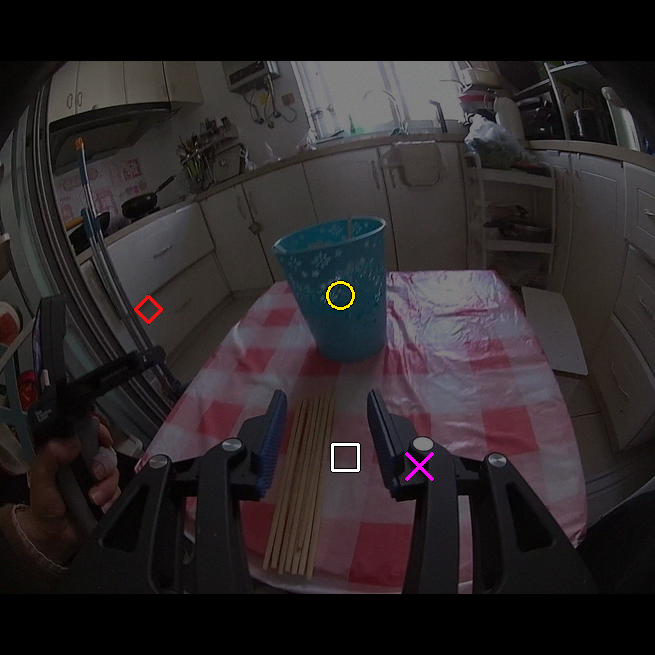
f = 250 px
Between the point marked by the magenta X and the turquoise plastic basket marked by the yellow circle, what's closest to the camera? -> the point marked by the magenta X
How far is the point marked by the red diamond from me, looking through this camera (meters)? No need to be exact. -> ~1.02 m
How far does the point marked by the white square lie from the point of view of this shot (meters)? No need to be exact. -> ~0.22 m
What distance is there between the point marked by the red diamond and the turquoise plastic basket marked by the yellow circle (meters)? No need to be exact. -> ~1.19 m
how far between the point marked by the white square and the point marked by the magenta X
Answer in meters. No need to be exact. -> ~0.16 m
